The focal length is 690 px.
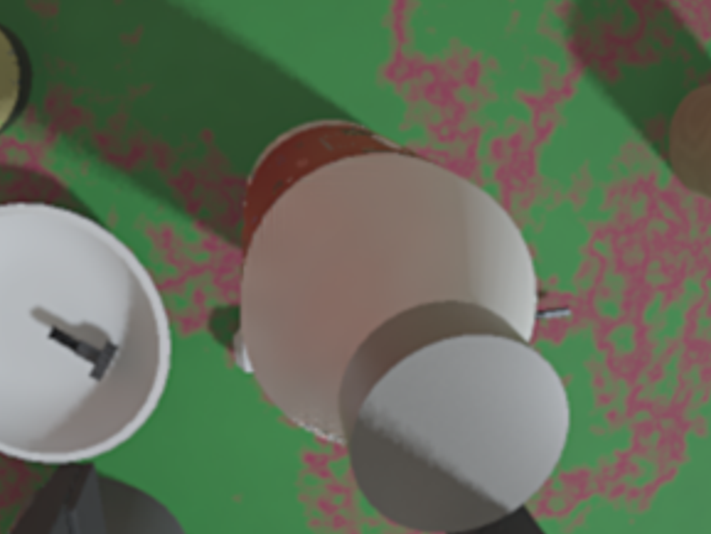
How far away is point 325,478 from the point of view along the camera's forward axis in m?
0.265

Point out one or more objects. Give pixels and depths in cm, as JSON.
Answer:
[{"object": "bowl", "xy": [8, 316], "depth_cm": 22.4}, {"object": "bolt", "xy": [84, 350], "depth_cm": 22.0}, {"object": "bottle", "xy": [429, 370], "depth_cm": 8.4}]

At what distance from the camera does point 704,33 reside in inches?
9.30

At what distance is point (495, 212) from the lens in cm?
12.6

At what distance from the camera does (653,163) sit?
248 mm

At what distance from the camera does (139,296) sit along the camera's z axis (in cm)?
22.1

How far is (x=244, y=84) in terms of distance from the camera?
0.719 ft
